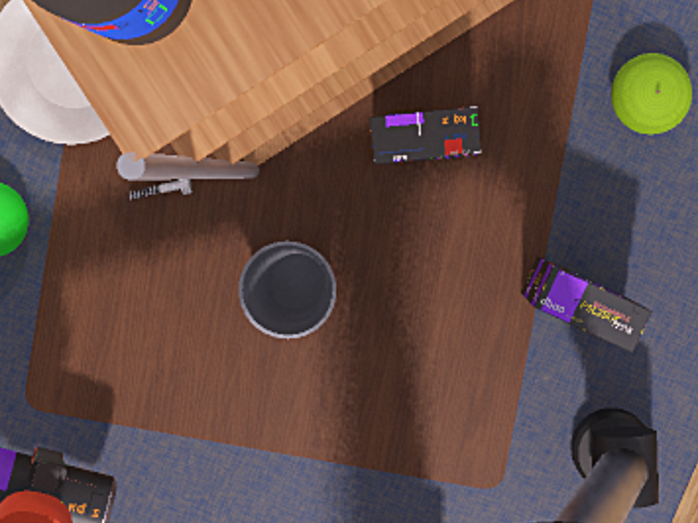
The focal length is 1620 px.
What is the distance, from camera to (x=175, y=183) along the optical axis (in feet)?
4.75

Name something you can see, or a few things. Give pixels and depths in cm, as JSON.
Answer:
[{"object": "box", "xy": [584, 303], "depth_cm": 128.3}, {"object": "cup", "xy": [288, 290], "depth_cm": 145.7}]

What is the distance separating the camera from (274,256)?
141.8 centimetres

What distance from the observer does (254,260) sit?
1355mm

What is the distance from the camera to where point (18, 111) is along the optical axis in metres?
1.45

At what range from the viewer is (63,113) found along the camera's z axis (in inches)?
57.24

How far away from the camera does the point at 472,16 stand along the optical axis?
143.5cm

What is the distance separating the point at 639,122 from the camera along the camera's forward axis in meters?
1.39
